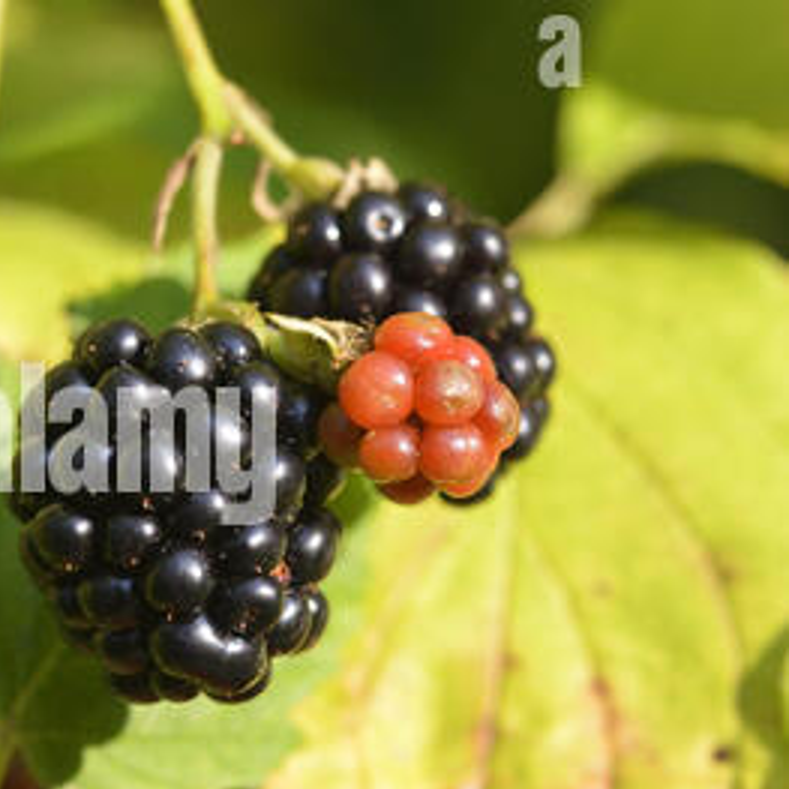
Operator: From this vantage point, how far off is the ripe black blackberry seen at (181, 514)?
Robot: 160 millimeters
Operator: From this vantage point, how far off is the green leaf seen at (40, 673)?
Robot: 184 millimeters
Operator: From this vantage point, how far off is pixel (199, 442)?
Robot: 159 millimeters
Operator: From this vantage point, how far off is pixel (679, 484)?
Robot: 212 millimeters
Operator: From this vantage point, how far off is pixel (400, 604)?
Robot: 210 millimeters
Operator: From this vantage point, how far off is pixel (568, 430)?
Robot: 217 millimeters
